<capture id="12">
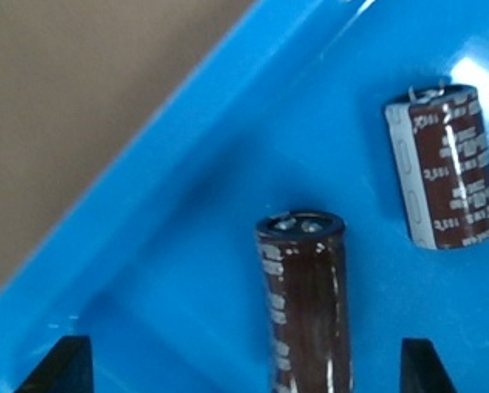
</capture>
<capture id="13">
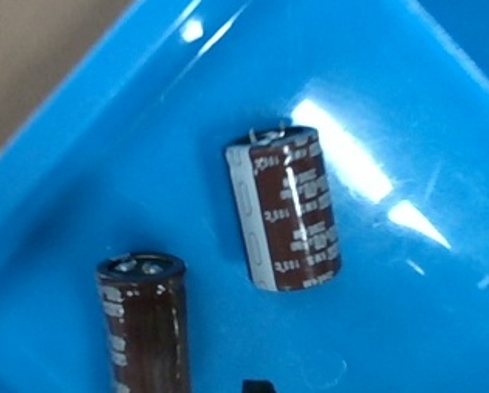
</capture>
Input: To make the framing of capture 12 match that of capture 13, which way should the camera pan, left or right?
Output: Right.
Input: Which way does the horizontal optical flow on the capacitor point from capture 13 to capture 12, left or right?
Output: Right.
